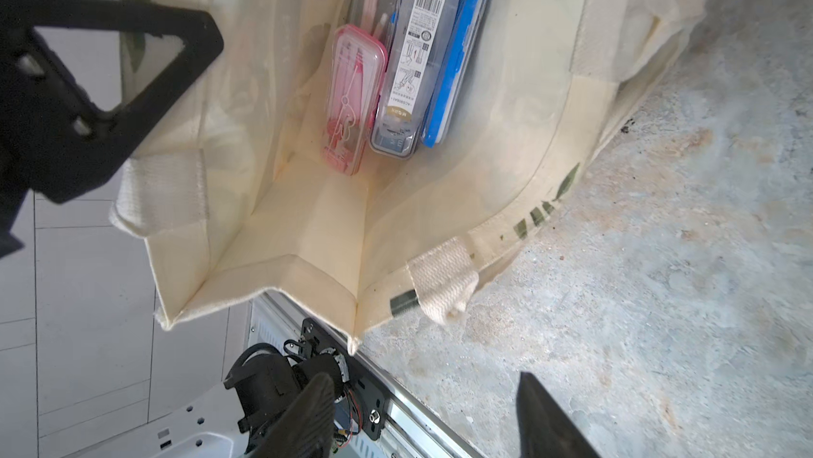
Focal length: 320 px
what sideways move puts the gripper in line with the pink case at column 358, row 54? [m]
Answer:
left 0.062 metres
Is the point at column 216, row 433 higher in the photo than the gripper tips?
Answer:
no
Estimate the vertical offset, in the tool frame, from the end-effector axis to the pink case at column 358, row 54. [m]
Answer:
up 0.066 metres
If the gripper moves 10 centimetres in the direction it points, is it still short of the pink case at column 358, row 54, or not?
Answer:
yes
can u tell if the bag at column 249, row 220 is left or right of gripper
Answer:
left
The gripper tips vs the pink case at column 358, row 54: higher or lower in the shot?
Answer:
lower
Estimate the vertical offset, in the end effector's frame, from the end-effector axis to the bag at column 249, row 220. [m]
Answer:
down 0.032 metres
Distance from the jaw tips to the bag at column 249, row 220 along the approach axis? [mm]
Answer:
roughly 145 millimetres
